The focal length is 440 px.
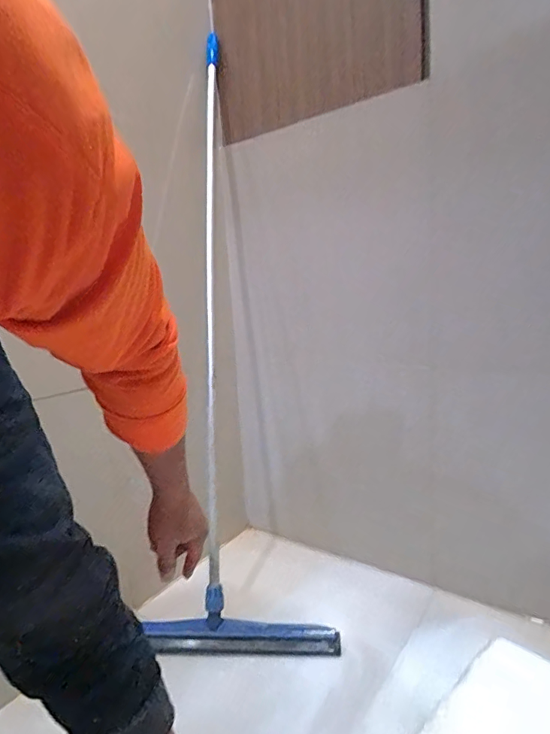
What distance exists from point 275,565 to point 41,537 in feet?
2.803

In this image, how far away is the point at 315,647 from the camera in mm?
908

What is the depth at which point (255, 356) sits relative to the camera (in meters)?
1.302

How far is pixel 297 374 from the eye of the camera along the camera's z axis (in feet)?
4.066

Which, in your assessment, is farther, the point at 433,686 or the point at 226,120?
the point at 226,120

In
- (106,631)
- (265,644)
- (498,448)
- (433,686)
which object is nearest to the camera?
(106,631)

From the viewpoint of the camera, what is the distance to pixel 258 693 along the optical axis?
32.25 inches

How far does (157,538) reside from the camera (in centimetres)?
52.6

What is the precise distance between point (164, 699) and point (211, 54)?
4.532 feet

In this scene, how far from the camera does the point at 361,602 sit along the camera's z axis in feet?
3.403

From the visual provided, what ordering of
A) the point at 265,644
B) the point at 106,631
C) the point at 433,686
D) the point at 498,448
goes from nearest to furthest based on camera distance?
the point at 106,631
the point at 433,686
the point at 265,644
the point at 498,448

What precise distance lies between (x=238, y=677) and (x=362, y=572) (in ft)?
1.320

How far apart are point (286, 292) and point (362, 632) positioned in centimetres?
80.6

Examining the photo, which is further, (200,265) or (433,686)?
(200,265)

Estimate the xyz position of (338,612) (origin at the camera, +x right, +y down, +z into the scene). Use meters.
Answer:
(0.147, 0.567, 1.024)

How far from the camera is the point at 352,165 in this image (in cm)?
82.6

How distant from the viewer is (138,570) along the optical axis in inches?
40.95

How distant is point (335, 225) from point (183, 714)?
0.973 meters

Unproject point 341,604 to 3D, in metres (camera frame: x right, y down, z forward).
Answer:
(0.157, 0.560, 1.046)

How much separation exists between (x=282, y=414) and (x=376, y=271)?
0.554 m

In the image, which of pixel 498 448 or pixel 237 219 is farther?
pixel 237 219

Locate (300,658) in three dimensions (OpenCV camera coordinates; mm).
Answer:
(52, 587, 892)

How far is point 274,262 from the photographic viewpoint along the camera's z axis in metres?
1.158
